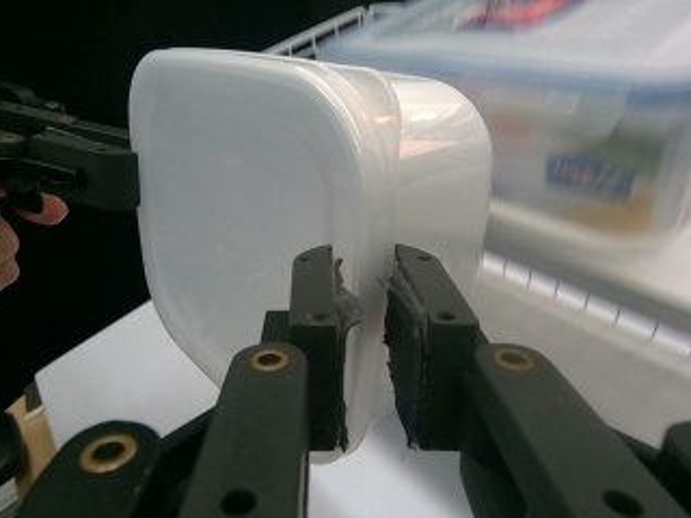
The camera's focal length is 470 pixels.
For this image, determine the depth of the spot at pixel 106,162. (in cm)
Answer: 17.2cm
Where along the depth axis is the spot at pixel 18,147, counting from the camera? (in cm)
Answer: 16.9cm
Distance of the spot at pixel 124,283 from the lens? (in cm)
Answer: 110.4cm
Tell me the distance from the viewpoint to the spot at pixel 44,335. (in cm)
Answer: 100.6cm
